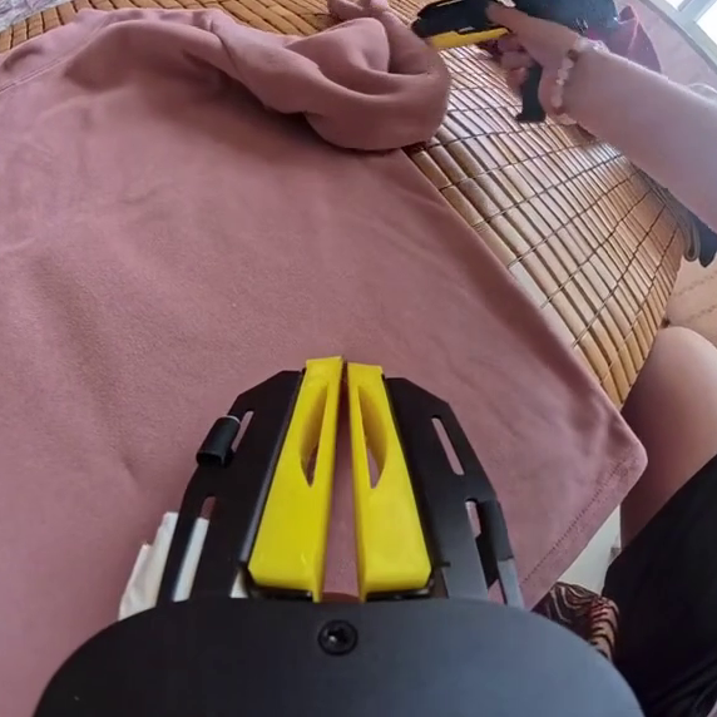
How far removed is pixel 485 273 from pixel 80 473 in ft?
0.782

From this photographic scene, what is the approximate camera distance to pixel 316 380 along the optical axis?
0.112 m

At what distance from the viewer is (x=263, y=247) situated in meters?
0.176

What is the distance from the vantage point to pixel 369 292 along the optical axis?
0.185 meters

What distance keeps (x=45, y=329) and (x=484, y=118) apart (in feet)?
1.369

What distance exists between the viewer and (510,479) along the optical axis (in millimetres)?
179

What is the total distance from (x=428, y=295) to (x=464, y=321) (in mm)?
26

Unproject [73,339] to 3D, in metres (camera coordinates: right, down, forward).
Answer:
(-0.135, -0.009, 0.134)

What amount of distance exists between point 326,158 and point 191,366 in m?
0.160

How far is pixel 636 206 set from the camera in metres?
0.389

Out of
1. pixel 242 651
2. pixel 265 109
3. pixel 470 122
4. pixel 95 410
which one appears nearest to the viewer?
pixel 242 651

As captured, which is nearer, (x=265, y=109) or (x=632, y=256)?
(x=265, y=109)

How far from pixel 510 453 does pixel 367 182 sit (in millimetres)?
187

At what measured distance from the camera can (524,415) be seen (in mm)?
194

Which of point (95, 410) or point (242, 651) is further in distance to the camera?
point (95, 410)

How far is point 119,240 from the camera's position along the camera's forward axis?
0.506 feet

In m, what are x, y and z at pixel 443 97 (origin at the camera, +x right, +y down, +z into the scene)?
(0.065, -0.199, 0.221)

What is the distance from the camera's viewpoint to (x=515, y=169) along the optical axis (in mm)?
292

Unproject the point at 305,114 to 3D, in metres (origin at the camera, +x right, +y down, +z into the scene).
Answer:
(-0.036, -0.169, 0.209)

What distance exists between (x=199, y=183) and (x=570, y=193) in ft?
1.187

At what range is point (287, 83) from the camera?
0.612ft

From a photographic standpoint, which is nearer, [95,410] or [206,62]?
[95,410]

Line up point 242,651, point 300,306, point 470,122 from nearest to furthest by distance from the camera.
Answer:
point 242,651
point 300,306
point 470,122
